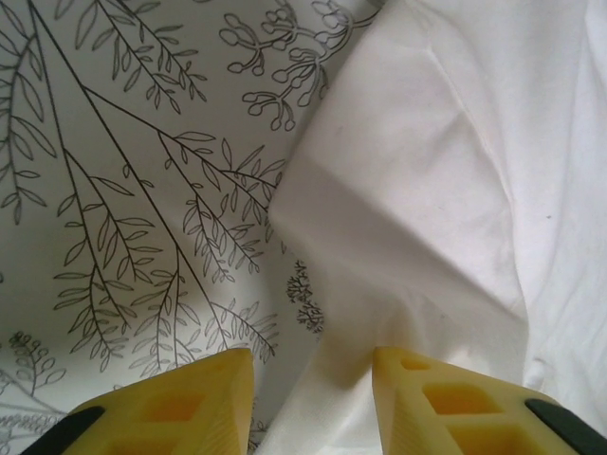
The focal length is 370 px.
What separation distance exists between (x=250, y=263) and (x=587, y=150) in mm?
180

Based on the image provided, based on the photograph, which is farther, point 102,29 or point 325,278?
point 325,278

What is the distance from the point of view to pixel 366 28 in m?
0.102

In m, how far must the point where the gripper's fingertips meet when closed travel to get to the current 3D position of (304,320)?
0.034

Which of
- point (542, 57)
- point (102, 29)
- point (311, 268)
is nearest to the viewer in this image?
point (102, 29)

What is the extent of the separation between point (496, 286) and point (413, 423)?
0.458 feet

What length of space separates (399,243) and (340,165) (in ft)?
0.133

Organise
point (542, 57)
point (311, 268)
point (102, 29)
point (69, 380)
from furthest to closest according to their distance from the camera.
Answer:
point (542, 57) → point (311, 268) → point (69, 380) → point (102, 29)

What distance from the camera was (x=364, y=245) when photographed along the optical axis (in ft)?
0.415

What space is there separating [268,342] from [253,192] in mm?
52

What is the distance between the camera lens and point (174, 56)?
0.267 feet

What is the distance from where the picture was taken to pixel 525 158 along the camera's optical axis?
0.159 m

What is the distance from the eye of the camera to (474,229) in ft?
0.516

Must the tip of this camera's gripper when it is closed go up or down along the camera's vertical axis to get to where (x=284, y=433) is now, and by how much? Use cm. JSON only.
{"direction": "down", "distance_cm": 3.1}

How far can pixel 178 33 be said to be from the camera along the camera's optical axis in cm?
8.0

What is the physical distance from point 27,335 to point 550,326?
270 mm

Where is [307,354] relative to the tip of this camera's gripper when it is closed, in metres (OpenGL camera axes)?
(-0.001, -0.012, -0.041)

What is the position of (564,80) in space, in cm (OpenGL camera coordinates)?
(10.9, 6.2, -15.4)

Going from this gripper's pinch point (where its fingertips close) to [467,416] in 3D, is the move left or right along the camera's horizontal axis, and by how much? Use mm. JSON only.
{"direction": "right", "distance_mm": 24}

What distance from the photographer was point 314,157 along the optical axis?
108mm

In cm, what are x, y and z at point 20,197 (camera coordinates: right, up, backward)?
(-6.0, 0.6, -7.6)

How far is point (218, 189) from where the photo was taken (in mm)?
97

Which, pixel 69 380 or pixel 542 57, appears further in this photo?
pixel 542 57

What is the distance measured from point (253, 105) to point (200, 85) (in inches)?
0.55

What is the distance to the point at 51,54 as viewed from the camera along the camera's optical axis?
7.1cm

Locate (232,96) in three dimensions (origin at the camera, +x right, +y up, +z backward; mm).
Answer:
(-18, 32, -91)

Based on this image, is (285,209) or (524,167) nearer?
(285,209)
